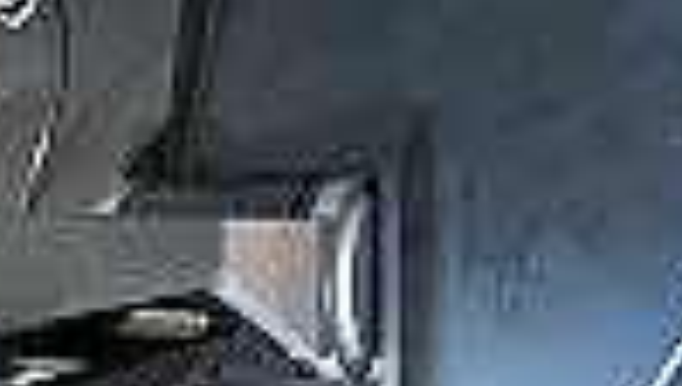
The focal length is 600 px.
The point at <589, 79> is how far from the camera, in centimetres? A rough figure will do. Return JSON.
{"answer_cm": 38}

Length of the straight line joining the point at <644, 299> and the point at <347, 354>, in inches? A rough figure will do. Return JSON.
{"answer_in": 7}

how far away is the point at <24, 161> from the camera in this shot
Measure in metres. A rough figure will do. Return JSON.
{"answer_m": 0.52}

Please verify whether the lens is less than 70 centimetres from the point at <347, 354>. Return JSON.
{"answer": true}

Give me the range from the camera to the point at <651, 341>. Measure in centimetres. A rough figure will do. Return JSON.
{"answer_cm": 35}

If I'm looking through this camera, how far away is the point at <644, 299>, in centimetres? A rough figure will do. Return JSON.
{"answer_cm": 35}

